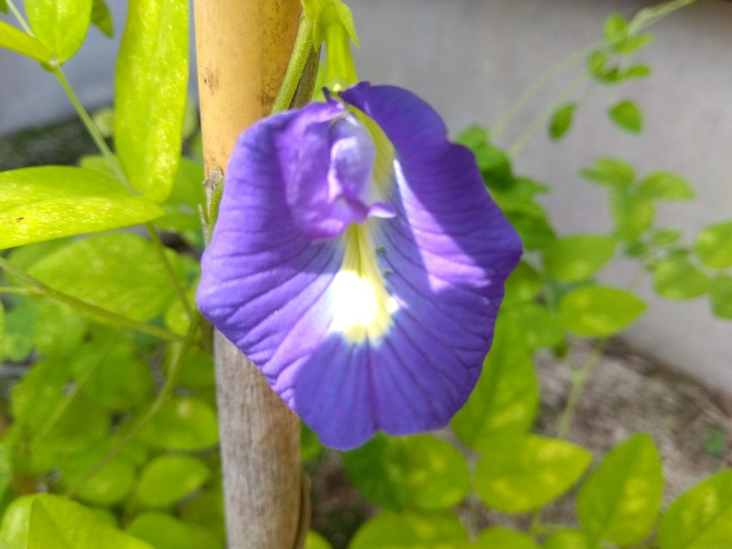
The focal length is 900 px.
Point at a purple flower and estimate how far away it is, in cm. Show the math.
Position in the image: (360, 264)
Edge pixels: (331, 98), (393, 433)
Size in the image = √((393 − 331)² + (433 − 98)²) = 341 px
Physical size ≈ 4.5 cm
Depth = focal length × physical size / size in the image = 900 × 4.5 / 341 = 11.9 cm
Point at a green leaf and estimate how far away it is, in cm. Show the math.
Position in the image: (111, 273)
Edge pixels: (37, 262), (171, 286)
Size in the image = √((171 − 37)² + (286 − 262)²) = 136 px
Physical size ≈ 2.5 cm
Depth = focal length × physical size / size in the image = 900 × 2.5 / 136 = 16.5 cm
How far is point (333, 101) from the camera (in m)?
0.113
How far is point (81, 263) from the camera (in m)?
0.164
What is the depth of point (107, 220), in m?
0.126
